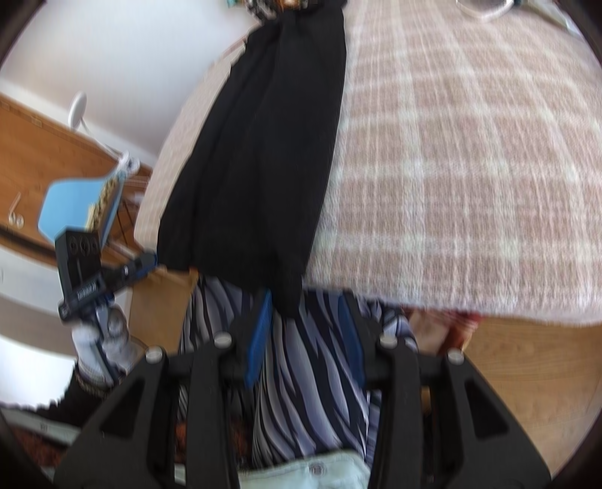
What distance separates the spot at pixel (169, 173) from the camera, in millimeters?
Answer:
404 mm
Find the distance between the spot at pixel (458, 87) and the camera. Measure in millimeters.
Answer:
97 mm
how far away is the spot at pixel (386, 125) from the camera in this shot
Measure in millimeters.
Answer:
124 mm
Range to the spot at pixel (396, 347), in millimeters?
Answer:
73 mm
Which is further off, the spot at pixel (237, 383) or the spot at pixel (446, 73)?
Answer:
the spot at pixel (446, 73)
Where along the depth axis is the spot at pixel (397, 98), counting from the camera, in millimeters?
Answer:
124 mm
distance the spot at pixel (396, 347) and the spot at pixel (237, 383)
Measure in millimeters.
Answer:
55 mm
